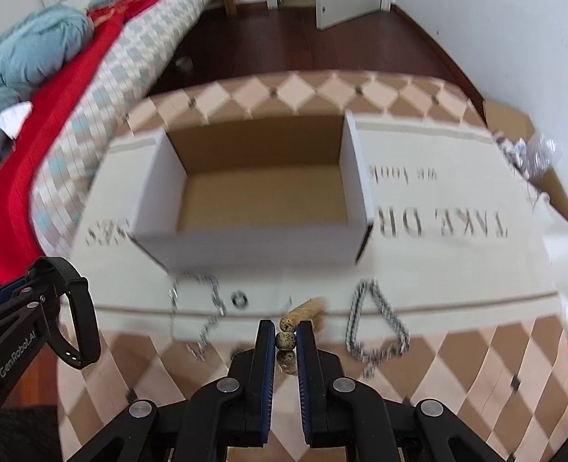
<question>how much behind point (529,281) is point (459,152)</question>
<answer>~86 mm</answer>
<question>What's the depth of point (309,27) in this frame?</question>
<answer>~1446 mm</answer>
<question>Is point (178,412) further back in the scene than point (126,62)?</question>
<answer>no</answer>
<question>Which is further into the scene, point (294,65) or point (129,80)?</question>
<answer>point (294,65)</answer>
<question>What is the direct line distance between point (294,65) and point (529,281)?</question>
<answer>~1311 mm</answer>
